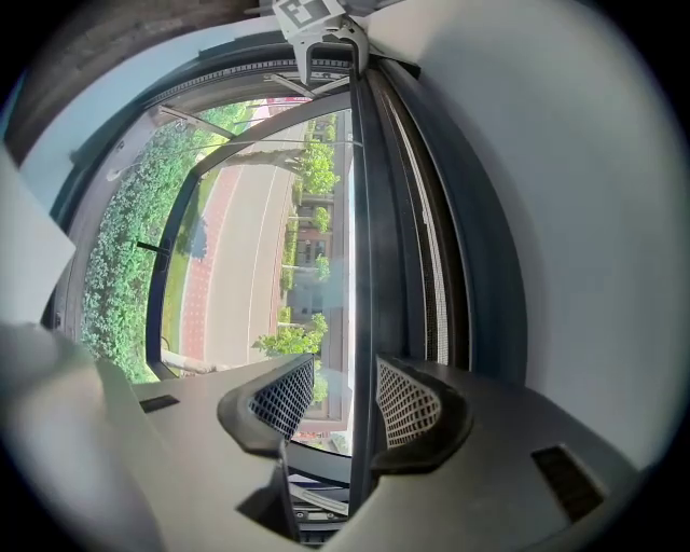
What distance separates pixel (x=396, y=423) from the camera? I need it in mm. Return JSON.

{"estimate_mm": 73}

What distance separates pixel (x=253, y=137) from the camera? I need it in mm. Return JSON.

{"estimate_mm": 415}

What distance separates pixel (x=286, y=126) from the camera? I need it in mm. Return JSON.

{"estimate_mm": 398}

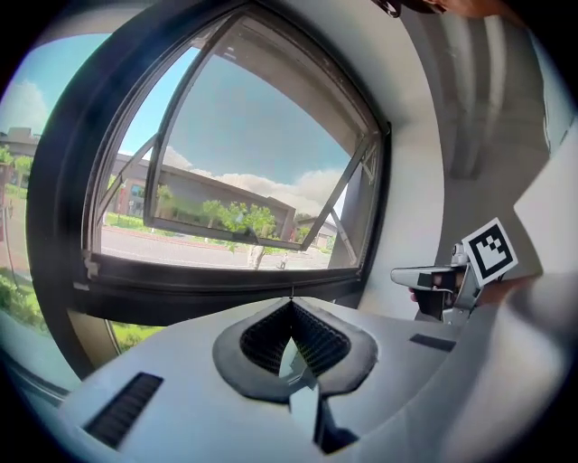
What distance separates pixel (x=409, y=184) from the camera? I need it in mm. Return JSON.

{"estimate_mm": 486}

What distance separates pixel (x=354, y=113) from the camera? I need it in mm. Return JSON.

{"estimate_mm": 474}

What distance separates pixel (x=185, y=269) from the camera? I need it in mm. Return JSON.

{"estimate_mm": 211}

